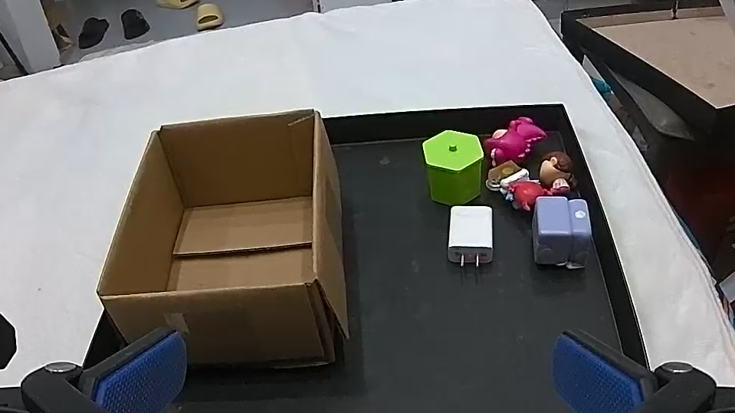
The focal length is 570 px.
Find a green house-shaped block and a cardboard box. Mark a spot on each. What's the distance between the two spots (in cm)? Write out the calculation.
Green house-shaped block: at (451, 154), depth: about 50.8 cm
Cardboard box: at (225, 250), depth: about 50.2 cm
Gap in the image plane: about 22.0 cm
Depth gap = 50.8 - 50.2 = 0.6 cm
Straight-line distance = sqrt(gap in the image plane^2 + depth gap^2) = sqrt(22.0^2 + 0.6^2) = 22.0 cm
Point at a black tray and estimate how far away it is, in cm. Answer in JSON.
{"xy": [442, 365], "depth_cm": 40.5}
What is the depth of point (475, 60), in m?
0.75
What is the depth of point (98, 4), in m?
2.68
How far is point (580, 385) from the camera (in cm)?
11.3
